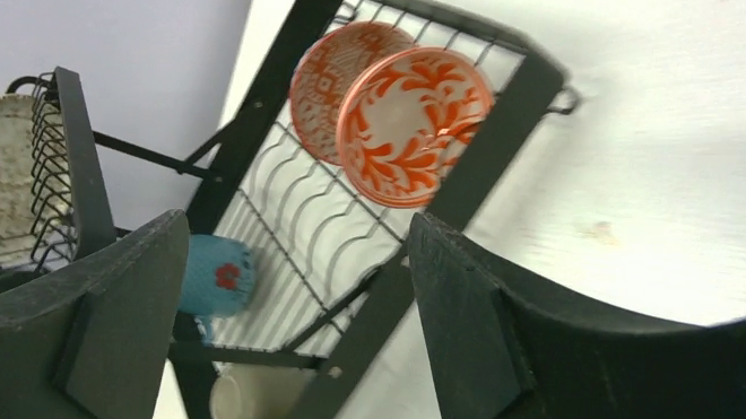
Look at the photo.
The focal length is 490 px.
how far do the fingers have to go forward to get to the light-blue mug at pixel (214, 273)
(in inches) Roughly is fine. Roughly 5 in.
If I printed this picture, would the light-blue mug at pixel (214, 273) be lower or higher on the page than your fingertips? Lower.
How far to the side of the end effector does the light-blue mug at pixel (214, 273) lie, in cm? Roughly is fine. Left by 9 cm.
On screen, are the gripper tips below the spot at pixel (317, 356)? No.
